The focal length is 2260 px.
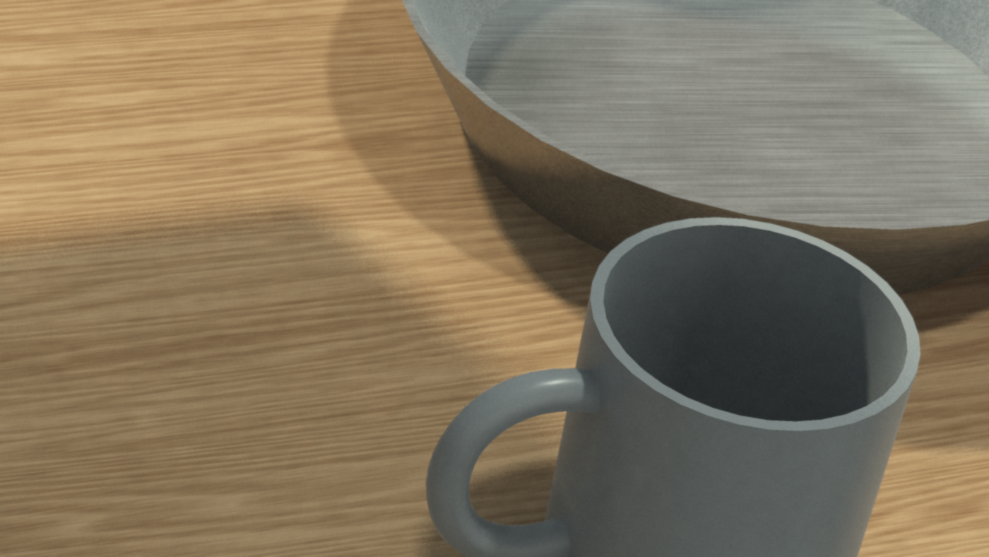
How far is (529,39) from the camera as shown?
750mm

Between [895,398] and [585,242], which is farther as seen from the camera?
[585,242]

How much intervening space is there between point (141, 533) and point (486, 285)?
14.1 cm

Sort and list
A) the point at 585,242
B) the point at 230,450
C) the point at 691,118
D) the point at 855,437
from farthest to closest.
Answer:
the point at 691,118
the point at 585,242
the point at 230,450
the point at 855,437

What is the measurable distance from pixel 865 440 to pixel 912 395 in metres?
0.140

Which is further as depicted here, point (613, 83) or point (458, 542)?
point (613, 83)

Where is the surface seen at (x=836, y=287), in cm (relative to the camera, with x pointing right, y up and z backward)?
(8.2, -0.2, -54.5)

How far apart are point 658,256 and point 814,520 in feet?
0.250

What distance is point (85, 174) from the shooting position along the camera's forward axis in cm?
66.7

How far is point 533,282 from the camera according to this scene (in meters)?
0.654

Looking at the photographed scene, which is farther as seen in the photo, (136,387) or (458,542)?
(136,387)

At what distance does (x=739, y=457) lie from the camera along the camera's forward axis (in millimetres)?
493

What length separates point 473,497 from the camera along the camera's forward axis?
580mm

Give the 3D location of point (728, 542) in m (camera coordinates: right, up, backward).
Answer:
(0.053, -0.059, -0.508)

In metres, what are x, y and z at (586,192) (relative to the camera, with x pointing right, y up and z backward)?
(0.026, 0.024, -0.642)

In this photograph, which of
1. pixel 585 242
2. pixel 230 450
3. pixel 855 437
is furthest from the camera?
pixel 585 242

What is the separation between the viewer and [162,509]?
562mm

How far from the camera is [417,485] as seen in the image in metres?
0.581

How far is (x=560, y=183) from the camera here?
25.50 inches

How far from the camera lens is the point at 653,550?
0.516 m

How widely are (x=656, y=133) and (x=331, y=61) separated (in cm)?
10.8

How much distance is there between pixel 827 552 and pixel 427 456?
11.8cm

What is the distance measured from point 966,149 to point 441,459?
0.950ft
